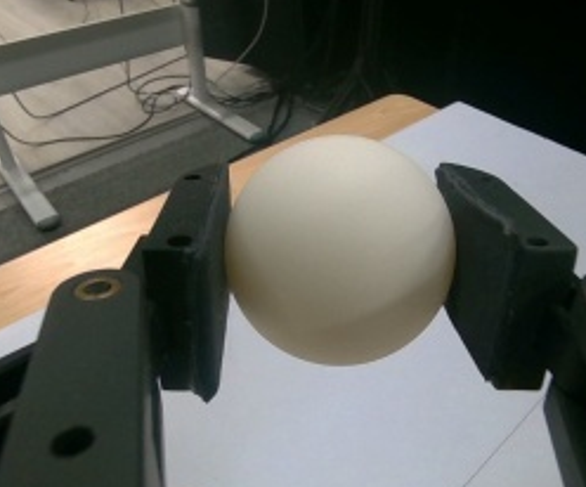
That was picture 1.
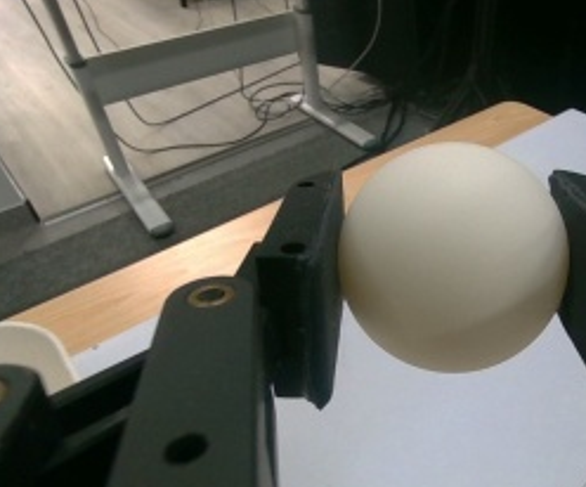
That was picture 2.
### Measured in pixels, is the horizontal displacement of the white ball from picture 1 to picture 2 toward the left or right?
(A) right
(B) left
(A) right

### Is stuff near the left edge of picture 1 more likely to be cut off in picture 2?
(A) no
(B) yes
(A) no

